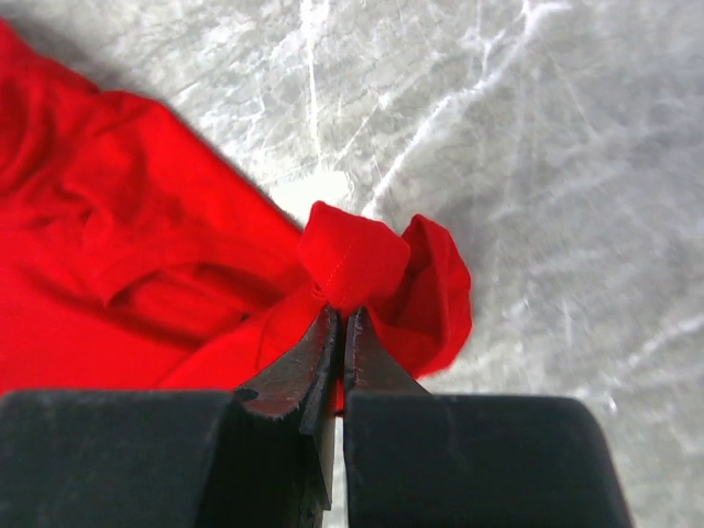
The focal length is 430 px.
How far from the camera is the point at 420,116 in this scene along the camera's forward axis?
0.24 m

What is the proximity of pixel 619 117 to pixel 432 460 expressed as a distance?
0.25m

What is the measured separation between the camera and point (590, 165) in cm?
23.3

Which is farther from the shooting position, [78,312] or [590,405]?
[78,312]

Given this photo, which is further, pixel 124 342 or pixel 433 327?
pixel 124 342

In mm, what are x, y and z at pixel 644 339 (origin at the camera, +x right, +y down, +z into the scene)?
(164, 45, 248)

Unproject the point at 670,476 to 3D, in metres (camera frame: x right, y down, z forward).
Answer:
(0.191, 0.132, 0.263)

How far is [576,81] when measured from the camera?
0.23 meters

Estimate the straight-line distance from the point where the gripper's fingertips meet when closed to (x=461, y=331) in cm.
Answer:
11.0

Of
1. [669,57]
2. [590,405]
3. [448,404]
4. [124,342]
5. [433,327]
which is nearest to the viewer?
[448,404]

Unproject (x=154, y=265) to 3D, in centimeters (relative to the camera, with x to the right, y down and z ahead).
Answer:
(-12.9, 0.2, 27.0)

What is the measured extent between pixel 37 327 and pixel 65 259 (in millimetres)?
61

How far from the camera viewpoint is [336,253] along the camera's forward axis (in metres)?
0.14

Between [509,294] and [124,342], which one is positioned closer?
[509,294]

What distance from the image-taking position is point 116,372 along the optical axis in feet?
1.02

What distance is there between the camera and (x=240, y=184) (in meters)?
0.26

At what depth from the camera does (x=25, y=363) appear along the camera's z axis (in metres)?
0.32

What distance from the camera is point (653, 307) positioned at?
24.3 cm

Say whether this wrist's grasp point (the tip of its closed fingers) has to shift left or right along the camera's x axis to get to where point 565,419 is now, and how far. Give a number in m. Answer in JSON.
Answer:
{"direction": "right", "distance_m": 0.021}

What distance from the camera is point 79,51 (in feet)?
0.88

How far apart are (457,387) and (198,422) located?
0.859 feet

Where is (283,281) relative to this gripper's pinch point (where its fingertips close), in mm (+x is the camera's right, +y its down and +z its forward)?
(-43, -6, 123)

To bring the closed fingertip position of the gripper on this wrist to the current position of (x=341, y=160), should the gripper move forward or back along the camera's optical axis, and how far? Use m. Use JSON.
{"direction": "forward", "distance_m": 0.106}

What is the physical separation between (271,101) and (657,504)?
0.34 meters

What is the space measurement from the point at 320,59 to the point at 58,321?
10.20 inches

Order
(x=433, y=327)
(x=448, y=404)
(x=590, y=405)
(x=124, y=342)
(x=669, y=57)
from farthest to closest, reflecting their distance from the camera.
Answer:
(x=124, y=342), (x=590, y=405), (x=669, y=57), (x=433, y=327), (x=448, y=404)

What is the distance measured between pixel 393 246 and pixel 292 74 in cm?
15.3
